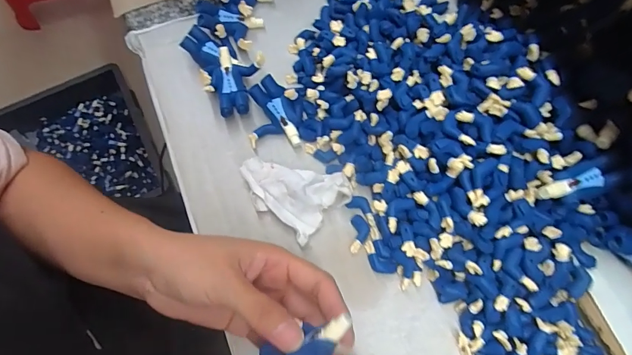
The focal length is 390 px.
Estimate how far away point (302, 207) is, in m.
0.284
